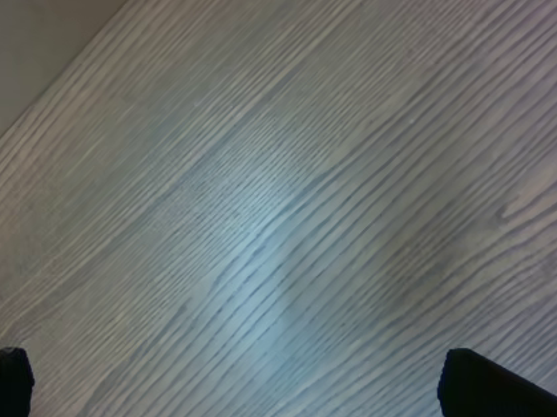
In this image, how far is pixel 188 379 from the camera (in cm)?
37.4

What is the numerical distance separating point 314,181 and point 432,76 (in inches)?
5.08

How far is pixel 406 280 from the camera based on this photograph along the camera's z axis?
0.363m

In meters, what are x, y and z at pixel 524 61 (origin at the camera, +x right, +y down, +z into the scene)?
(0.194, -0.117, 0.367)

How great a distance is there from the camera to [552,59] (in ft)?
1.198

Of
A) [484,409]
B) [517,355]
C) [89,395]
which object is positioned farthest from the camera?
[89,395]

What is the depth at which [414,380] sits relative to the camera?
35.6 centimetres

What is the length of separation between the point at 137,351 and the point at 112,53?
28.5cm

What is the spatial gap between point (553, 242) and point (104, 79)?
0.411 m

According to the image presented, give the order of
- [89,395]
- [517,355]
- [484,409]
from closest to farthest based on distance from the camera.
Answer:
[484,409], [517,355], [89,395]

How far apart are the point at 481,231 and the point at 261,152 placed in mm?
190

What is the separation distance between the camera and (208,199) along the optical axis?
0.385 m

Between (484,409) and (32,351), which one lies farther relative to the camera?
(32,351)

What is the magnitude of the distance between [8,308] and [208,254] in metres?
0.213

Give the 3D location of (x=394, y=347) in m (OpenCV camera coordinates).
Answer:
(0.093, 0.113, 0.360)

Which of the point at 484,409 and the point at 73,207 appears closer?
the point at 484,409

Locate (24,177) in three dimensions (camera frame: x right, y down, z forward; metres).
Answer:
(-0.254, -0.032, 0.405)

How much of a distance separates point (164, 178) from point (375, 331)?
22.6 cm

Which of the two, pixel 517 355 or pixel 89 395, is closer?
pixel 517 355

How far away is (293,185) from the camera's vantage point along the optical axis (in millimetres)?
378

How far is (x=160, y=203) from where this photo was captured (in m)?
0.389

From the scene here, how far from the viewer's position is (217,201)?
384 mm

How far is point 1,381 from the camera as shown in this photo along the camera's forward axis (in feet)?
0.256
